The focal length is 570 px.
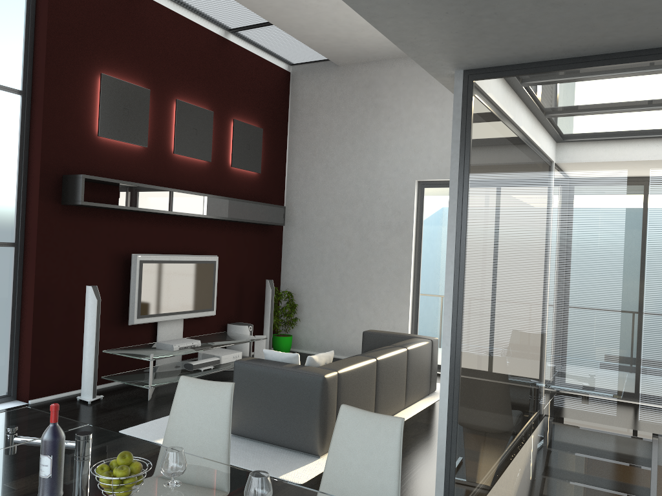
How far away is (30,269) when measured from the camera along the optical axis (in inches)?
223

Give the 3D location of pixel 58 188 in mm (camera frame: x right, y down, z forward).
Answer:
(-2760, -599, 5807)

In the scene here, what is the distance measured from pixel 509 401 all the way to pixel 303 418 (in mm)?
1953

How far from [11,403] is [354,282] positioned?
473cm

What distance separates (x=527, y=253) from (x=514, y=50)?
1045 millimetres

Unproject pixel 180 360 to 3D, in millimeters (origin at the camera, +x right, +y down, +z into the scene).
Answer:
(-1918, 1432, 7317)

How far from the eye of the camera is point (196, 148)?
7428 mm

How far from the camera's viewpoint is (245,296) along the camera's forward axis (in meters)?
8.52

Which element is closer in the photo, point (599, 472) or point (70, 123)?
point (599, 472)

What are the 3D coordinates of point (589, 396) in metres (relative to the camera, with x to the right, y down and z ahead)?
(1.30, 0.75, 2.88)

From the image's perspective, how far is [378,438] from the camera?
7.86 ft

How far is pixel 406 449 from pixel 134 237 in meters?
3.90

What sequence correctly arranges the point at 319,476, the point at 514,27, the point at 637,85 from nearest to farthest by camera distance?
the point at 514,27 → the point at 637,85 → the point at 319,476

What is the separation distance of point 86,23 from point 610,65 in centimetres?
526

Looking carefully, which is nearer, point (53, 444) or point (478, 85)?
point (53, 444)

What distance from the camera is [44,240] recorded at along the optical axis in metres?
5.69

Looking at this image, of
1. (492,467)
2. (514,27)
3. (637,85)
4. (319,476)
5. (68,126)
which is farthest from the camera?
(68,126)

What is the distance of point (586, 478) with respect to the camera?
113 inches

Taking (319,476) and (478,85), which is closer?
(478,85)

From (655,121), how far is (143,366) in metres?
5.96

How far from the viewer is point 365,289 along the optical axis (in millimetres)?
8556

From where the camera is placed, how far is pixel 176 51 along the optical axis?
7.13 metres

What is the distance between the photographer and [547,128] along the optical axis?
3.02 m
